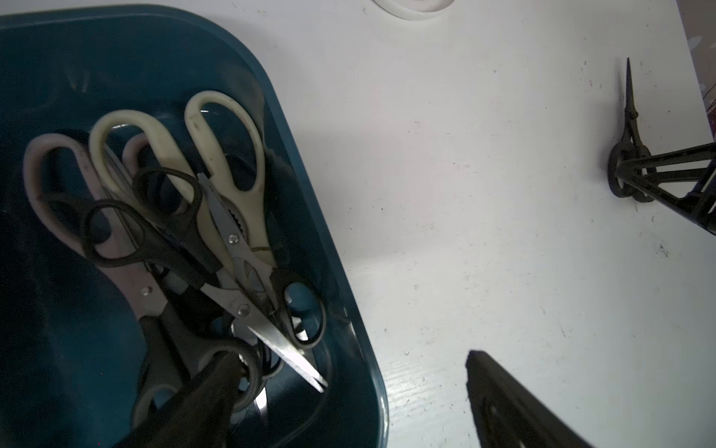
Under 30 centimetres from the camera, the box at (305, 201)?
Yes
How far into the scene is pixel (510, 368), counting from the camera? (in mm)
224
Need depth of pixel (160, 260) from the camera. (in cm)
12.9
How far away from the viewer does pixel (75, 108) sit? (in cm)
14.0
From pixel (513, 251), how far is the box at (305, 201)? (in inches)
8.5
